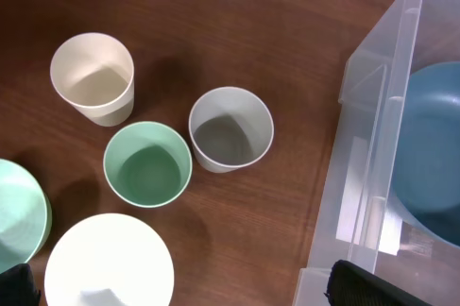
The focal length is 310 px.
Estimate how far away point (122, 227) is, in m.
0.311
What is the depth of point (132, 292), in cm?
32.4
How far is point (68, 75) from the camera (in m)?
0.310
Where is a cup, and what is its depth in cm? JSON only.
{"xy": [92, 62], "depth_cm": 32.5}
